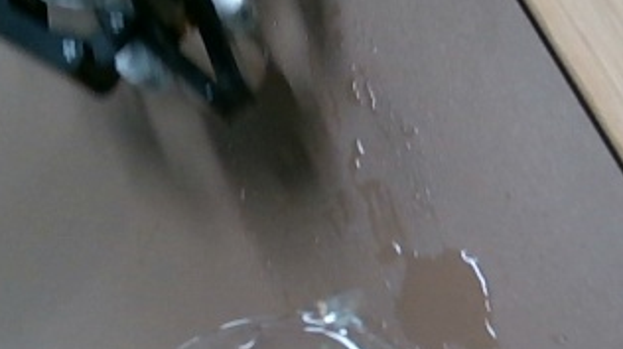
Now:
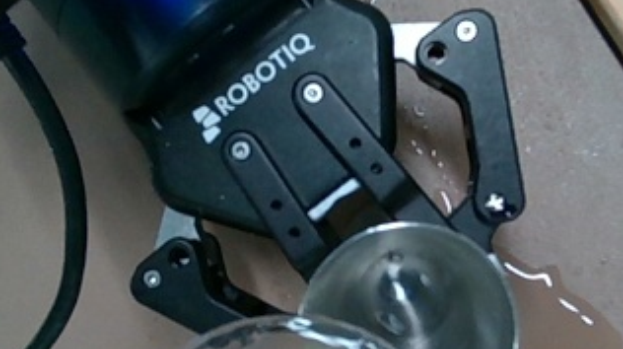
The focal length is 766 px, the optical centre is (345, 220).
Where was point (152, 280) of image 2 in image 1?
moved
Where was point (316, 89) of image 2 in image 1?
moved
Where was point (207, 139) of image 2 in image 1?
moved
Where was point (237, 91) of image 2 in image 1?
moved
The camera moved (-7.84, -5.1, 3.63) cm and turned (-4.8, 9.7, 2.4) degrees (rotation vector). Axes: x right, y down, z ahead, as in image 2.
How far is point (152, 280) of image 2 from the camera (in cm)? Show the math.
In image 1: it moved, so can't triangulate
Depth ≈ 21.3 cm
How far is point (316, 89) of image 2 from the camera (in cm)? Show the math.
In image 1: it moved, so can't triangulate
Depth ≈ 18.3 cm
